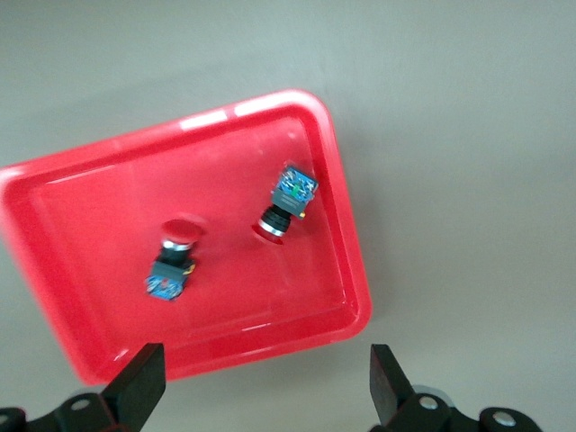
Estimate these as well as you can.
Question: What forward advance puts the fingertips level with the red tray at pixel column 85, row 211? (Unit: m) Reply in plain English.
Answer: About 0.202 m.

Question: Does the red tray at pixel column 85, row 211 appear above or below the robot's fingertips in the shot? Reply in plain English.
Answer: In the shot, the red tray at pixel column 85, row 211 is above the robot's fingertips.

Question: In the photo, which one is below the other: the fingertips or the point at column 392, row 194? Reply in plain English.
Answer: The fingertips appear below the point at column 392, row 194 in the photo.

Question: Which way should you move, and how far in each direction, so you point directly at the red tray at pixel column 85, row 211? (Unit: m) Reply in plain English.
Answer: Needs 0.204 m left and 0.054 m up to point at the red tray at pixel column 85, row 211.

